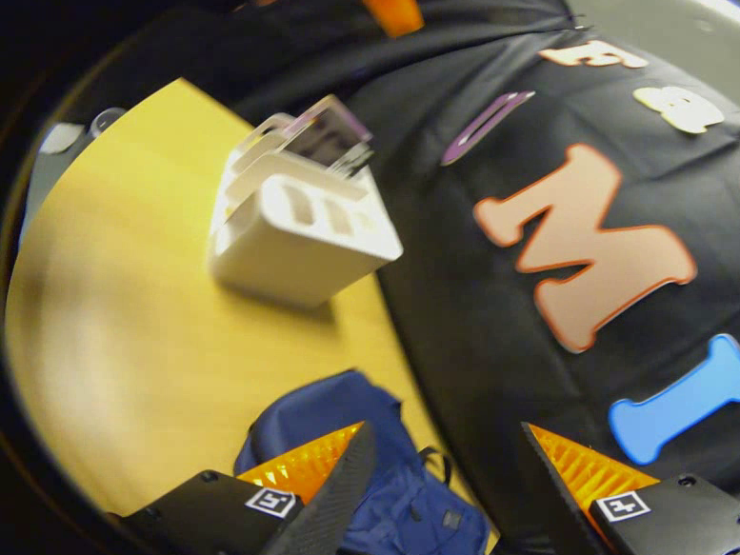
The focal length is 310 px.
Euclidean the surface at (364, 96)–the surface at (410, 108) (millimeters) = 326
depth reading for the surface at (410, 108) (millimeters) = 825
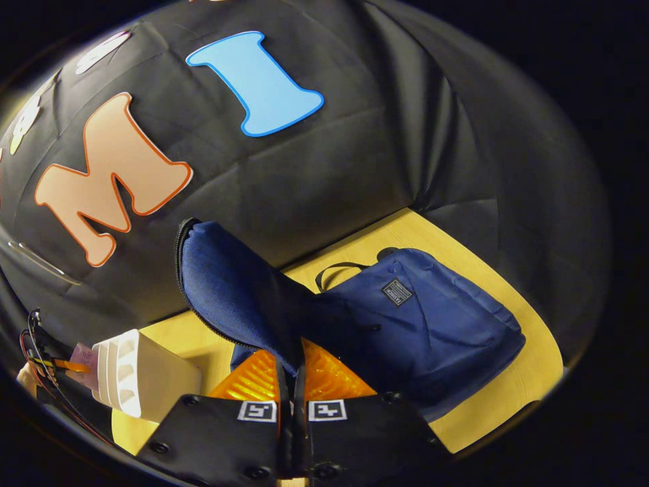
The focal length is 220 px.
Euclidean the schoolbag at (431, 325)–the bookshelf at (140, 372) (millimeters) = 455
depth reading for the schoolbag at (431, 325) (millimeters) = 249
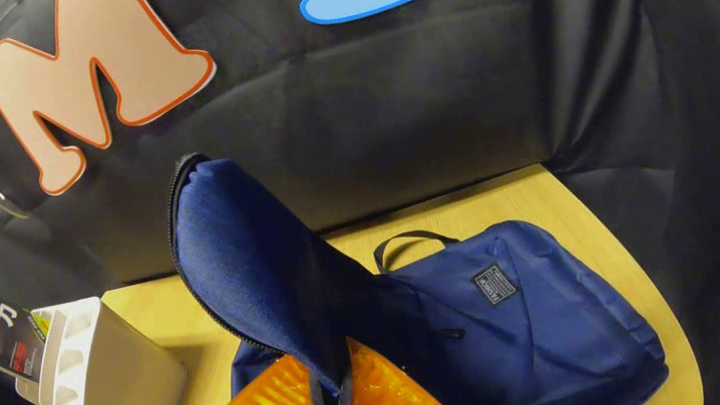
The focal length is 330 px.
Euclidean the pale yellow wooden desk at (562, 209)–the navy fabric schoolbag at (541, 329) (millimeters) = 254
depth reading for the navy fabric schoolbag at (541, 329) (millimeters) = 242
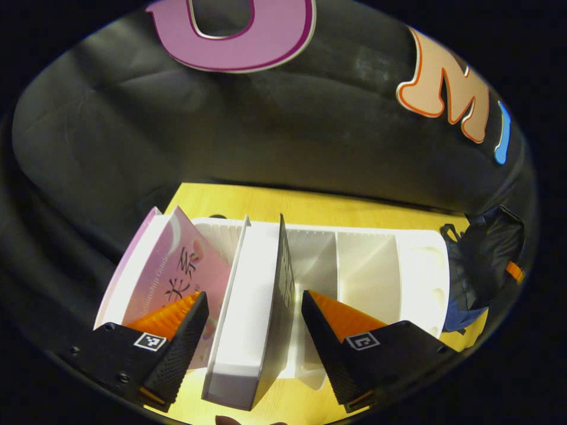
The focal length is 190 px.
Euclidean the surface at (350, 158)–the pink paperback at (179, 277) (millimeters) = 336
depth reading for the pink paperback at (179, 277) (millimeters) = 130
